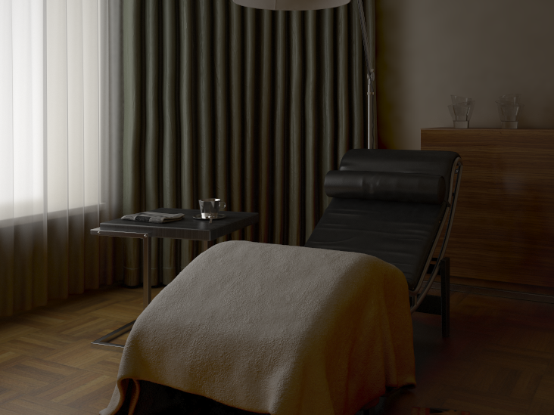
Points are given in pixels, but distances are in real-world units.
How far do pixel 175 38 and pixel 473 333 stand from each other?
222 centimetres

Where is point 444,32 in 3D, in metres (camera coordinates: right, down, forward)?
(1.04, -1.08, 4.01)

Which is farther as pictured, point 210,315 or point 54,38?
point 54,38

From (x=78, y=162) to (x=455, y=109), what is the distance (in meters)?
2.08

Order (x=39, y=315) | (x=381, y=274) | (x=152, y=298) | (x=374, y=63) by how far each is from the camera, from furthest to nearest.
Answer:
1. (x=374, y=63)
2. (x=152, y=298)
3. (x=39, y=315)
4. (x=381, y=274)

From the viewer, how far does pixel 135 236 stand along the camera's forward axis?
2.78 m

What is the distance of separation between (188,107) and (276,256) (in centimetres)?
171

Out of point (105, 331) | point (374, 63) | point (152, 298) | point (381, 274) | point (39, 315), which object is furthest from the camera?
point (374, 63)

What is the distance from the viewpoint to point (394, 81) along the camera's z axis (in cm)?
422

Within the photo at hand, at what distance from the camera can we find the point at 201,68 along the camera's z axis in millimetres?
3758

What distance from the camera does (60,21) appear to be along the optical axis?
3.33 m

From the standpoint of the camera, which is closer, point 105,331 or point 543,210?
point 105,331

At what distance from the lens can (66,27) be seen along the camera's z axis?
3.38 meters

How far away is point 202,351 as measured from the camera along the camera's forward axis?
198 cm

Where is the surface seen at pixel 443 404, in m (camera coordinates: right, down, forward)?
(0.56, 0.66, 2.34)

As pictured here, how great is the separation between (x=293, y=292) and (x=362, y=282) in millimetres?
234

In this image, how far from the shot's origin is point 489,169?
140 inches

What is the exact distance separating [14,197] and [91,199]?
48cm

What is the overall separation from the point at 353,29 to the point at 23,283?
7.61ft

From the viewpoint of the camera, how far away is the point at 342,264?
84.7 inches

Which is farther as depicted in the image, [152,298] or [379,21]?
[379,21]

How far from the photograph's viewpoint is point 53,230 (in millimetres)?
3463

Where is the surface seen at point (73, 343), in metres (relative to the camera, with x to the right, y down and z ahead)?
(-0.86, 0.57, 2.97)
